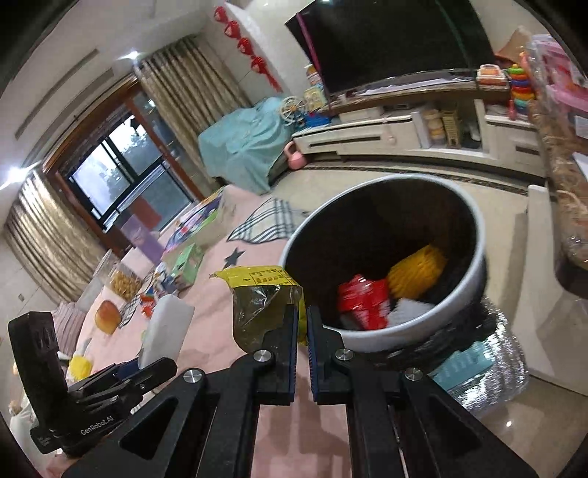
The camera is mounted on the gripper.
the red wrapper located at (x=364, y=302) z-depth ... 264 millimetres
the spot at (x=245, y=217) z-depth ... 465 millimetres
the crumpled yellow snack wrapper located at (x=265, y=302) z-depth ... 130 millimetres
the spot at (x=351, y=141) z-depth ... 1355 millimetres
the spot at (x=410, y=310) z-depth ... 235 millimetres
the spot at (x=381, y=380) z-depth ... 66 millimetres
